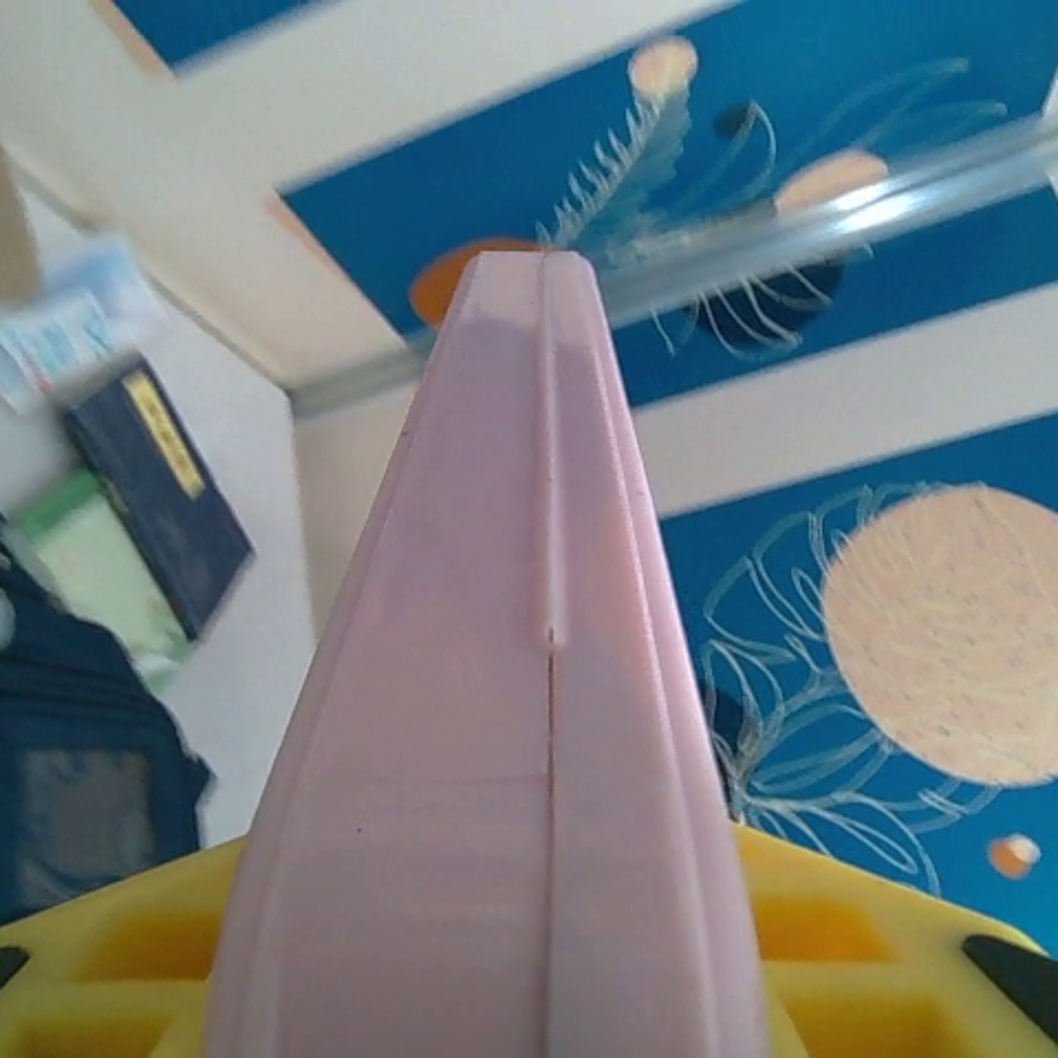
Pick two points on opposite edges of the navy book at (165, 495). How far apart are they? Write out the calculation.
Physical size ≈ 17.3 cm
Opposite edges: (102, 387), (223, 594)
Size in pixels = √((223 - 102)² + (594 - 387)²) = 240 px
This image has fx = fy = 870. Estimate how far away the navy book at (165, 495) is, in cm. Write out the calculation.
Depth = focal length × physical size / size in pixels = 870 × 17.3 / 240 = 62.7 cm
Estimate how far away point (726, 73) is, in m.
0.66
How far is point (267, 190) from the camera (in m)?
0.68
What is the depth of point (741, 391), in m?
0.82
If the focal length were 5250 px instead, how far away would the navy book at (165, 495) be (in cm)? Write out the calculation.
Depth = focal length × physical size / size in pixels = 5250 × 17.3 / 240 = 378.4 cm
